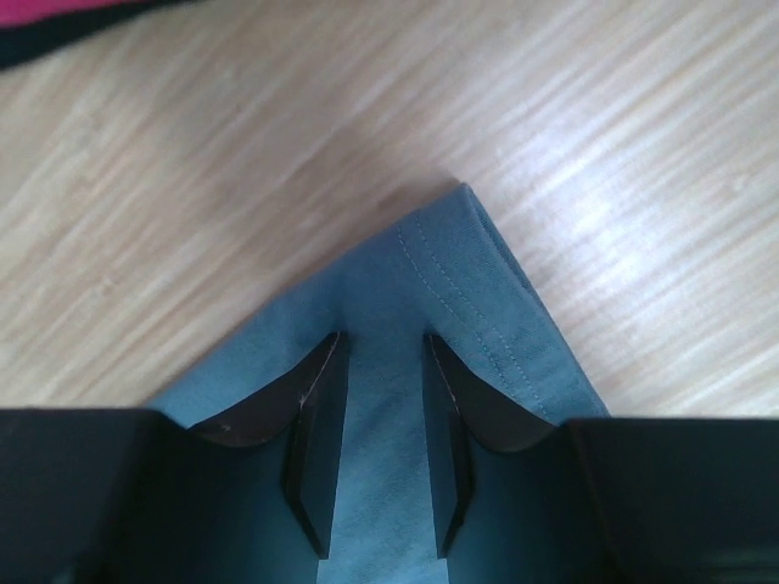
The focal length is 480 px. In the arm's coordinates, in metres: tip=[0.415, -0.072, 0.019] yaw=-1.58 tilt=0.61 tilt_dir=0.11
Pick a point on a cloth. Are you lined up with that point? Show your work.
Cloth: at (440, 273)
Where the gripper would land if lowered vertically: (382, 348)
Error right in the image ≈ 0.017 m
Error up in the image ≈ 0.025 m
Image right, in the arm's axes = (cos(yaw), sin(yaw)) = (cos(-1.58), sin(-1.58)) = (-0.009, -1.000)
Image up, in the arm's axes = (-sin(yaw), cos(yaw)) = (1.000, -0.009)
Move = error right × image right + error up × image up = 0.017 × (-0.009, -1.000) + 0.025 × (1.000, -0.009) = (0.025, -0.017) m
Target = tip + move = (0.415, -0.072) + (0.025, -0.017) = (0.440, -0.089) m
Distance to move = √(0.025² + (-0.017)²) = 0.030 m
Lined up (within 0.02 m)? 0.030 ≥ 0.02, so no
